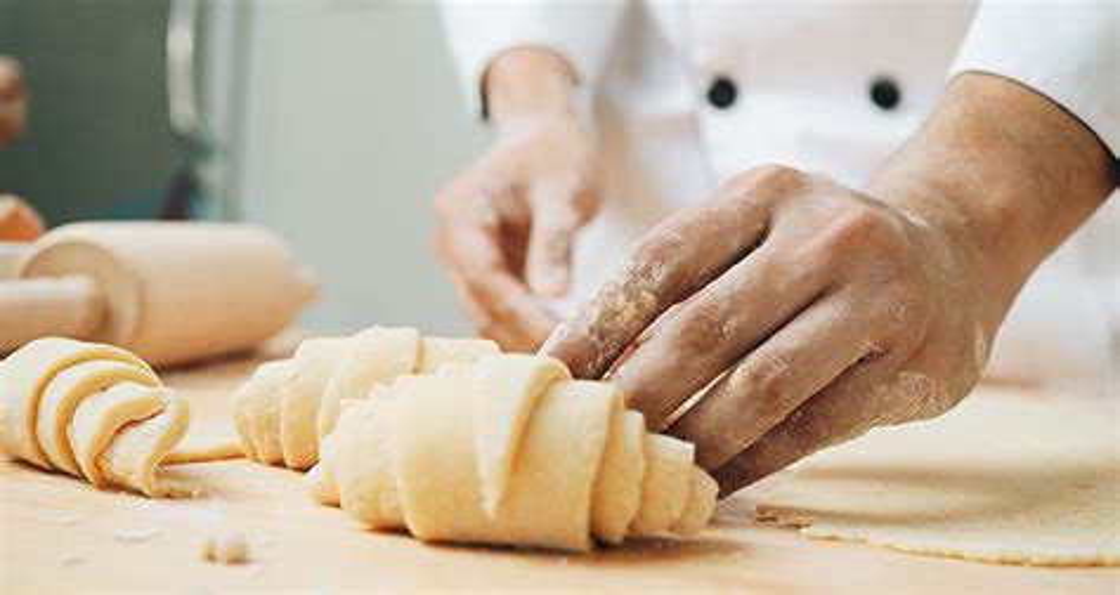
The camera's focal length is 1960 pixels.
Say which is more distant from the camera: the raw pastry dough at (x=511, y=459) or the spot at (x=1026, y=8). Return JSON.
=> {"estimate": "spot at (x=1026, y=8)"}
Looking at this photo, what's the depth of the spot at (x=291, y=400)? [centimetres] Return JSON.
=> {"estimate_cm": 72.3}
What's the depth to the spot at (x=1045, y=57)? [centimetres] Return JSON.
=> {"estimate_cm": 78.9}
